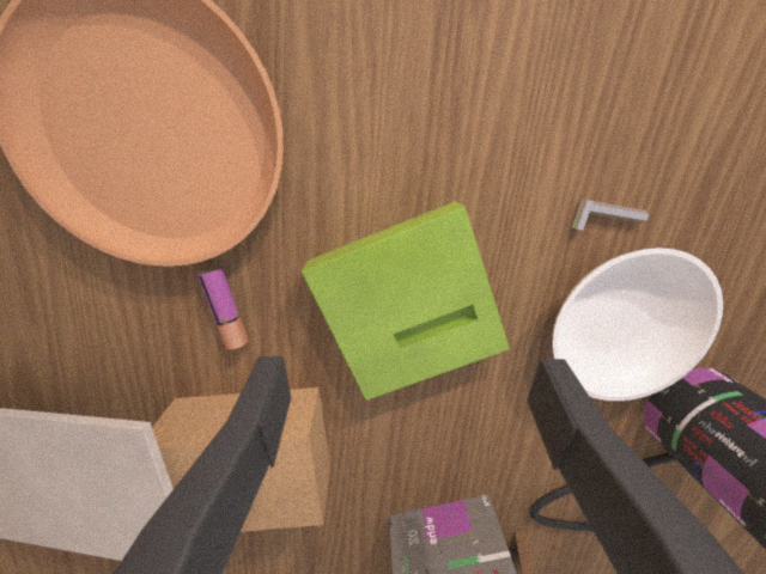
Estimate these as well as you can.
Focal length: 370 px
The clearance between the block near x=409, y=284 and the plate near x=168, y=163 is 0.034 m.
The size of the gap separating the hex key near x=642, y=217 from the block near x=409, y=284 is 0.060 m.
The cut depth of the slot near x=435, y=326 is 0.007 m.
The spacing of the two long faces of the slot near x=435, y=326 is 0.011 m.
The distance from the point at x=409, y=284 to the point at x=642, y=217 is 0.143 m.
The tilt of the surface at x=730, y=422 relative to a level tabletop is 90°.
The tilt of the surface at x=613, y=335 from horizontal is 0°.
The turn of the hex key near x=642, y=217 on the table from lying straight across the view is 10°.
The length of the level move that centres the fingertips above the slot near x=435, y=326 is 0.033 m.
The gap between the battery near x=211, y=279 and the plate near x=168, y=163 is 0.009 m.
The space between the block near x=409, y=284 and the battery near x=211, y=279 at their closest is 0.049 m.
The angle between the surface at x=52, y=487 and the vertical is 77°.
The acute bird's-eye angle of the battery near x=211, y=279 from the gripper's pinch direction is 78°.
